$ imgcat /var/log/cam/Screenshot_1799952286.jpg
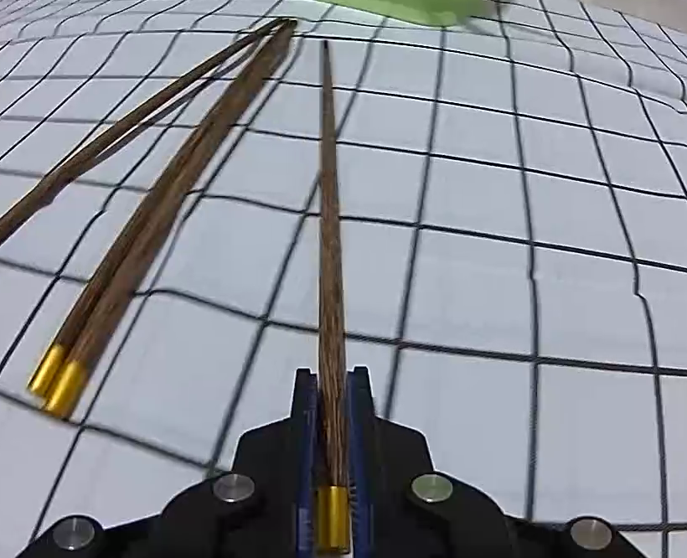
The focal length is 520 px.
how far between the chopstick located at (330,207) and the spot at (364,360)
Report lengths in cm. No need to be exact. approx 6 centimeters
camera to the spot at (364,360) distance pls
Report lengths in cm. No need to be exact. 14 centimeters.
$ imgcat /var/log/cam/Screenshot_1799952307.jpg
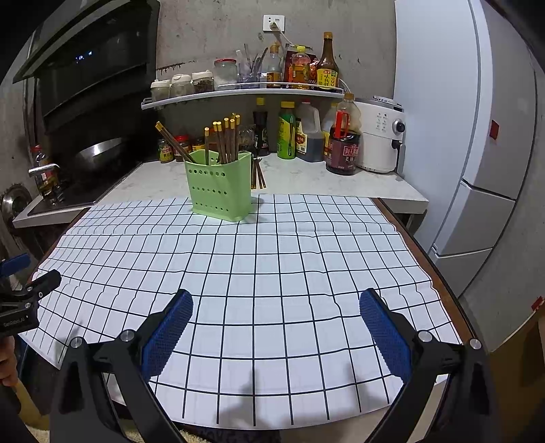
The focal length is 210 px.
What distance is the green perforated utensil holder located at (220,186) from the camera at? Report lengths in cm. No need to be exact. It's about 41 centimeters away.
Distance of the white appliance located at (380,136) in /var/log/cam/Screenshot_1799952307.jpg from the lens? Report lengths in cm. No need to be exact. The depth is 65 centimeters.
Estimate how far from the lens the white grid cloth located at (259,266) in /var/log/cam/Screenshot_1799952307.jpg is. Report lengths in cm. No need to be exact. Roughly 35 centimeters from the viewpoint.
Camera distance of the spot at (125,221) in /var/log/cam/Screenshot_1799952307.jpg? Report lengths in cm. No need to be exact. 44 centimeters.
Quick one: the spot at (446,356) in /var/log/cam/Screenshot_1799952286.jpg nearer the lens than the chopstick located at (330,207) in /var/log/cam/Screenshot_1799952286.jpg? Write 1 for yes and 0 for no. 1
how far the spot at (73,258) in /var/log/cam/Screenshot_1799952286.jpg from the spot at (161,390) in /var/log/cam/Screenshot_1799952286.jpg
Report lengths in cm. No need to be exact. Approximately 7 centimeters.
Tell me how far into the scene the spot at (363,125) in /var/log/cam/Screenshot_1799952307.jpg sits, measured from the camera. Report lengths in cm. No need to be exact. The depth is 65 centimeters.
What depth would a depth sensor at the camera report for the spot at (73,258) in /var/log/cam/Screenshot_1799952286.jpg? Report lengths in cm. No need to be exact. 17 centimeters, roughly.
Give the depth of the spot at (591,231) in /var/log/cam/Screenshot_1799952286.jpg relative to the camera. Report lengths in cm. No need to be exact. Maybe 18 centimeters.
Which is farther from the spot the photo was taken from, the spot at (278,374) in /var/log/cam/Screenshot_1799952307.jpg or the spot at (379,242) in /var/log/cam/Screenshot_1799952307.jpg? I think the spot at (379,242) in /var/log/cam/Screenshot_1799952307.jpg.
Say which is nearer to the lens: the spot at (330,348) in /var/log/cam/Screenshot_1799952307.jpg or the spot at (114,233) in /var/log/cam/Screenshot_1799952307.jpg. Pretty sure it's the spot at (330,348) in /var/log/cam/Screenshot_1799952307.jpg.
